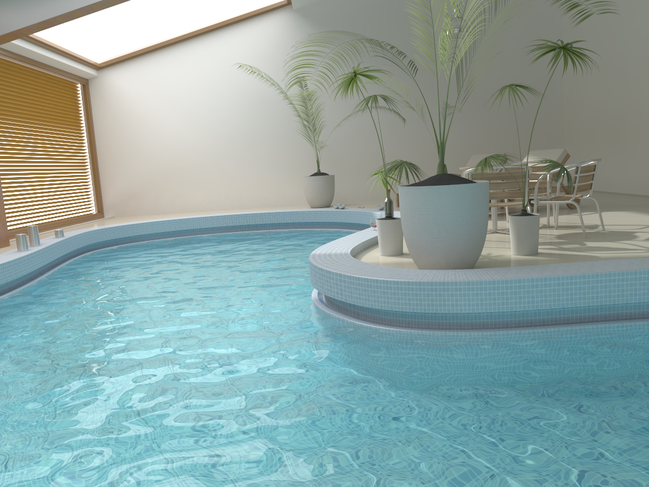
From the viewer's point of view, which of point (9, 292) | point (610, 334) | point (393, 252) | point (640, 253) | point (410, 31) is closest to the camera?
point (610, 334)

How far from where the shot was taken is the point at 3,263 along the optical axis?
222 inches

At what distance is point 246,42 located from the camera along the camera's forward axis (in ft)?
39.4

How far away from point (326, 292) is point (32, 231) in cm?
448

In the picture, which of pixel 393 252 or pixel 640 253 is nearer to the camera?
pixel 640 253

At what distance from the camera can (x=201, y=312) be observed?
4.44 metres

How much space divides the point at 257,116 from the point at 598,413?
35.4 ft

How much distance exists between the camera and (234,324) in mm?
4049

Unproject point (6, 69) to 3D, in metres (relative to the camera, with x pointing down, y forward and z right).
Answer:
(-2.93, 9.46, -5.35)

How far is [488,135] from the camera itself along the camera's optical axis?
12248 mm

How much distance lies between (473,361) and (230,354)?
141 cm

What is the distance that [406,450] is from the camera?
6.99ft

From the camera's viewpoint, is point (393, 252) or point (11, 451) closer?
point (11, 451)

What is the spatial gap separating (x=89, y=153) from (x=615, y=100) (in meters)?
10.6

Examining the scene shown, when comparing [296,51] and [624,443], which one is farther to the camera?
[296,51]

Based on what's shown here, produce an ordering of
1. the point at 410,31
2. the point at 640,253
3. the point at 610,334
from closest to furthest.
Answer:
the point at 610,334, the point at 640,253, the point at 410,31

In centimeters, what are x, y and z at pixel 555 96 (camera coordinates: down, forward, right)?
(-318, 1212, 498)

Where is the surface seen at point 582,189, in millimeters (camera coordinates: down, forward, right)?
(-529, 5483, 2513)

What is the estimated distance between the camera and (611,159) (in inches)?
404

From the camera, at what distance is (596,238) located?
5.23m

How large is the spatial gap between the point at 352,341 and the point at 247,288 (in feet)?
6.49

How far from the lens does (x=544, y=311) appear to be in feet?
11.7

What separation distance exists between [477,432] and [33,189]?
32.5 ft
